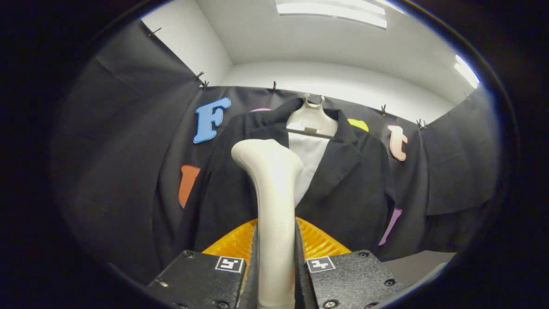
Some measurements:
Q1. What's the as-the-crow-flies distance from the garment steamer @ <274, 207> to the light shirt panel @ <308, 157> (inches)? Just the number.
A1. 6.8

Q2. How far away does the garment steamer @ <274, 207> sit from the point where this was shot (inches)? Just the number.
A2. 4.7

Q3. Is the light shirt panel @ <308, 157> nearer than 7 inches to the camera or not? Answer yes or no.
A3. no

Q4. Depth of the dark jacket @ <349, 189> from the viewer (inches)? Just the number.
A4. 9.4

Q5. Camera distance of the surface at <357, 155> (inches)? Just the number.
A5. 10.3

